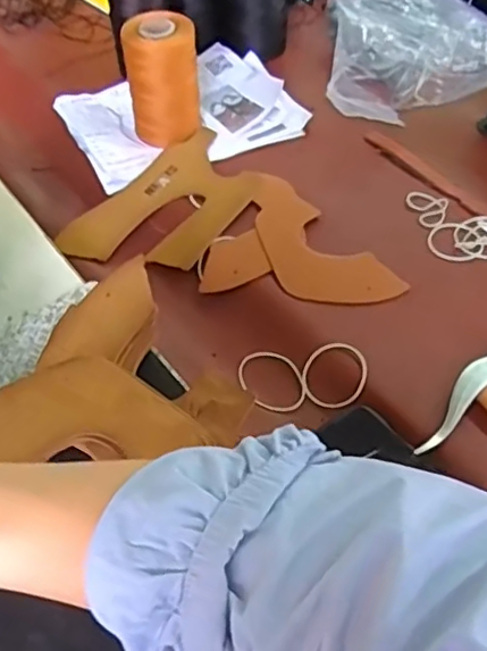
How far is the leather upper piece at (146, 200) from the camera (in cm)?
61.6
